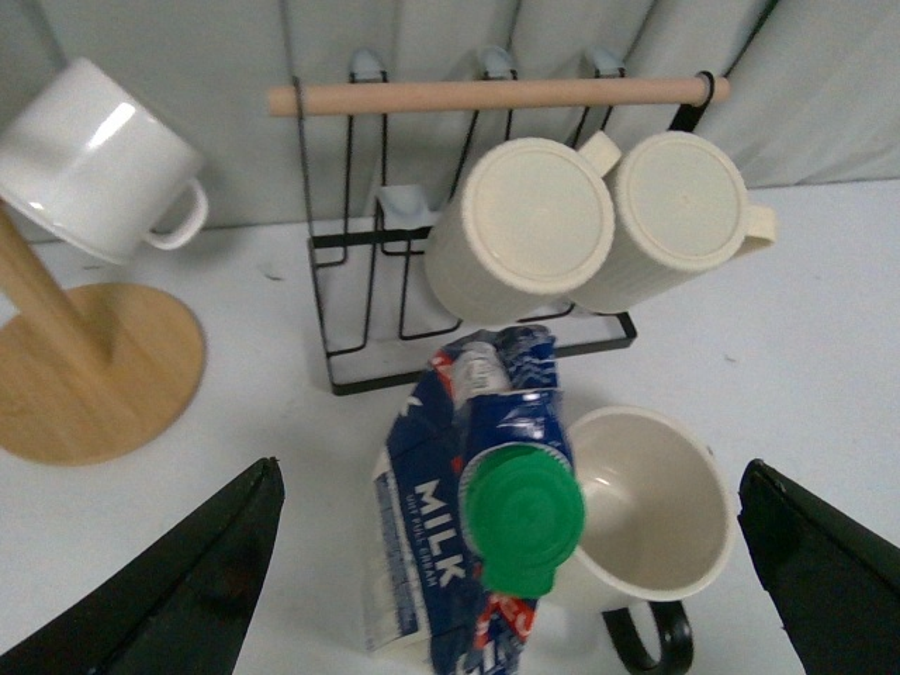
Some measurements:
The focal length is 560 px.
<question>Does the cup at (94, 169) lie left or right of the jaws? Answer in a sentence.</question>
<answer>It's left for the cup at (94, 169).</answer>
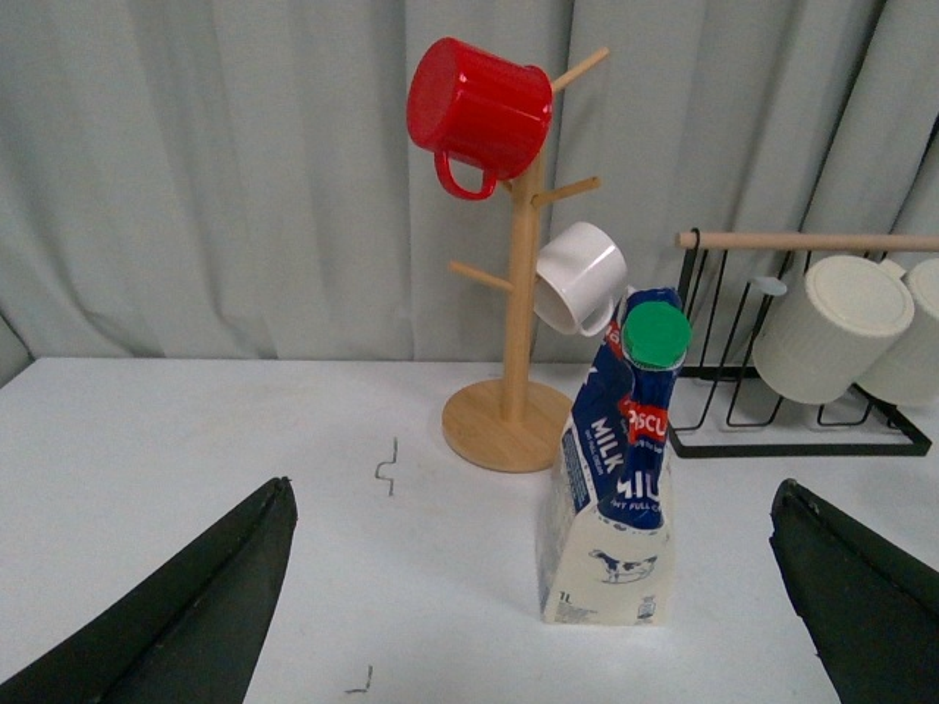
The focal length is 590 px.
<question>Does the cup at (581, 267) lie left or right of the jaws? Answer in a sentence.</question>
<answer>It's right for the cup at (581, 267).</answer>
